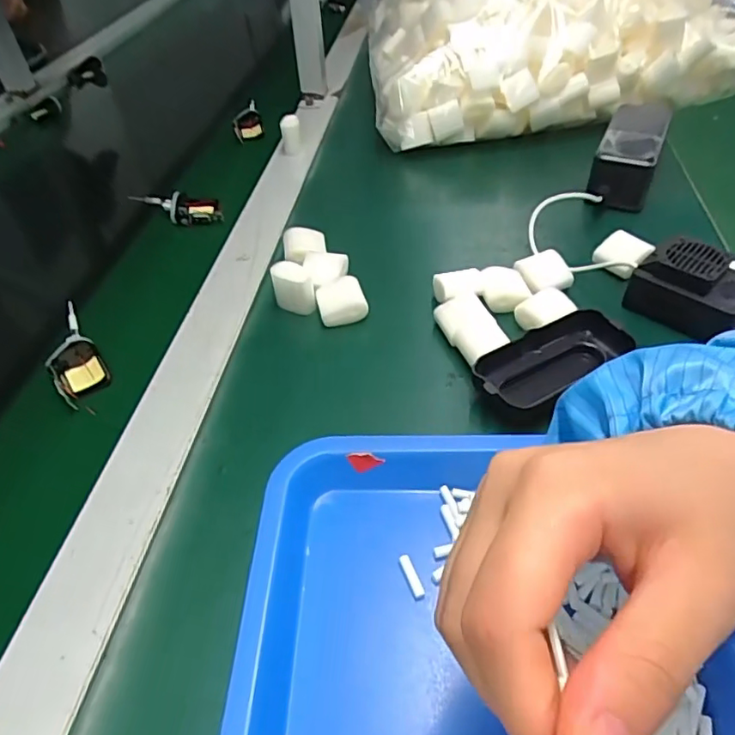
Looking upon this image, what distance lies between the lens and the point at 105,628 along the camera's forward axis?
28.4 cm

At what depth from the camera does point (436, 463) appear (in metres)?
0.320

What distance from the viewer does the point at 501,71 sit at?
60.5cm

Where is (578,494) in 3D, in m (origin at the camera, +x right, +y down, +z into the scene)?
(0.051, 0.030, 0.134)

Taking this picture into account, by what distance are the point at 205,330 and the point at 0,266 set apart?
0.781 m

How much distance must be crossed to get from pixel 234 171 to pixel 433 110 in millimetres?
859

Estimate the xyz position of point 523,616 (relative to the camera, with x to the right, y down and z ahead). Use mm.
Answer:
(34, 54, 120)

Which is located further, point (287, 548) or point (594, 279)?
point (594, 279)

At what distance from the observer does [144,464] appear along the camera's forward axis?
350 millimetres

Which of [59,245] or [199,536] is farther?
[59,245]

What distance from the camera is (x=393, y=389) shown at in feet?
1.327

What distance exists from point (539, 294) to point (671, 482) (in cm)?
29.9

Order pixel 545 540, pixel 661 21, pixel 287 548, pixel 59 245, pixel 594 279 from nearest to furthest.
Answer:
pixel 545 540
pixel 287 548
pixel 594 279
pixel 661 21
pixel 59 245

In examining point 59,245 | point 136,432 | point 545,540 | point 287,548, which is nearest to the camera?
point 545,540

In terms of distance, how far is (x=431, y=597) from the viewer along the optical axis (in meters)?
0.282

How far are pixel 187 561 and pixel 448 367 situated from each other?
0.212 meters

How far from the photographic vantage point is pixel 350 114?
2.364 feet

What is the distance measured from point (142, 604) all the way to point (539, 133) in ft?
2.027

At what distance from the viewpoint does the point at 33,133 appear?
842 mm

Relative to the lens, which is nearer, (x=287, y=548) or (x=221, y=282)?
(x=287, y=548)

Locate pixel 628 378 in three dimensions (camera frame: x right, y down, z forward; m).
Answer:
(0.102, 0.004, 0.217)

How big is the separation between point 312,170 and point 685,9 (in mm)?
430

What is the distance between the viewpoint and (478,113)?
610 millimetres
